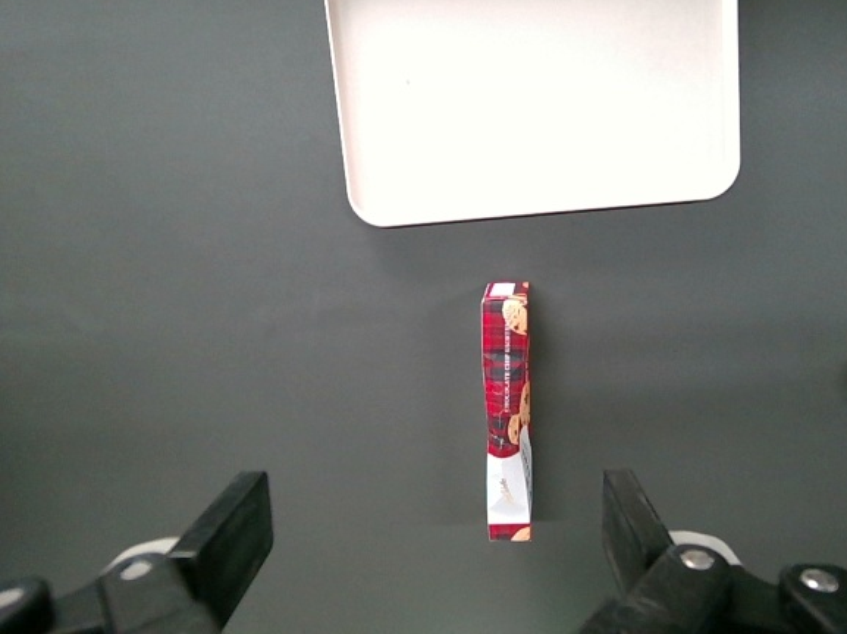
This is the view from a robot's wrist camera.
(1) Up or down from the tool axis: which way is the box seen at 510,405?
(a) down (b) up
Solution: a
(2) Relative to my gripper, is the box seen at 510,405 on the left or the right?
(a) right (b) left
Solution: a
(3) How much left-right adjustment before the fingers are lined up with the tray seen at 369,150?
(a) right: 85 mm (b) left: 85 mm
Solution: b
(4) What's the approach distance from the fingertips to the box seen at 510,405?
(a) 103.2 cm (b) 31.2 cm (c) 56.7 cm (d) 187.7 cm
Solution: b
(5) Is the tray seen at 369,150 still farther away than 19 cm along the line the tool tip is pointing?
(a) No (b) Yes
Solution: b
